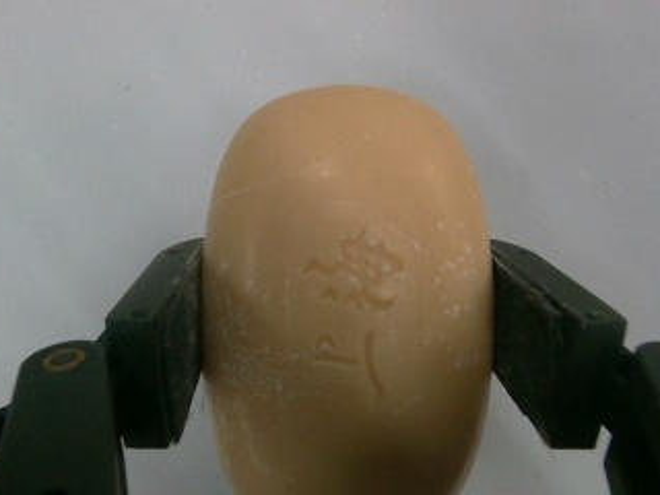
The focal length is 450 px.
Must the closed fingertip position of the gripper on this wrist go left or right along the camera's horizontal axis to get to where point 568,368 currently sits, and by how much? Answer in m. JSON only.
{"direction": "right", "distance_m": 0.033}

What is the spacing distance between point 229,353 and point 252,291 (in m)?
0.01

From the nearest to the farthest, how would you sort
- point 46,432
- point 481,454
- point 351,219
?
point 46,432 < point 351,219 < point 481,454

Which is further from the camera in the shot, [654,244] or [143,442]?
[654,244]

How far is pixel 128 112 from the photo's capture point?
0.13 m

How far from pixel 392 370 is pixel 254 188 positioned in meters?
0.04

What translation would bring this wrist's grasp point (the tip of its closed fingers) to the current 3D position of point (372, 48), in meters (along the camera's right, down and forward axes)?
(0.009, -0.064, 0.017)

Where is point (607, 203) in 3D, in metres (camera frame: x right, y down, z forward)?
(0.078, -0.012, 0.129)

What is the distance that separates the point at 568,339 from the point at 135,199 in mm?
115

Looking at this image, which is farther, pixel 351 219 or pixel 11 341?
pixel 11 341

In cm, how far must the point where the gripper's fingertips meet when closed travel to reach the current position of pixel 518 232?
5.4

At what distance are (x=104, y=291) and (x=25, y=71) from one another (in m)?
0.07

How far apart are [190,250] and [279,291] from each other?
0.03 metres

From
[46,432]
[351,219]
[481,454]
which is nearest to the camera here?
[46,432]

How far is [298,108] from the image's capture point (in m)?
0.08

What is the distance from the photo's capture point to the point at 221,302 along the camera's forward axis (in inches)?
3.03

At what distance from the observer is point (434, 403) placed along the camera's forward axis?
7.6 centimetres

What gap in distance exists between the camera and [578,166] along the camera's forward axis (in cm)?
12.9

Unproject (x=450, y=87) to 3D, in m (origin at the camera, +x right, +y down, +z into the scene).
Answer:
(0.034, -0.046, 0.130)

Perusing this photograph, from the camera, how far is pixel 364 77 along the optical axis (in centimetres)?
13.0

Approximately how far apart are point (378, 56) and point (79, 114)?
0.297 ft

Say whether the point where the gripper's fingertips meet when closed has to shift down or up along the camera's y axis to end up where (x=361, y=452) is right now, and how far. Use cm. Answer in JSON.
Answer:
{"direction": "down", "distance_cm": 2.7}

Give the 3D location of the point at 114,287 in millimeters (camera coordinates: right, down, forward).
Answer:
(-64, 12, 130)

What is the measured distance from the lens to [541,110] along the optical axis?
0.13m

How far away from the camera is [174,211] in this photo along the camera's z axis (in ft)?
0.43

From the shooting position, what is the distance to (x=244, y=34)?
0.13 meters

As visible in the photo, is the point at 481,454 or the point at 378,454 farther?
the point at 481,454
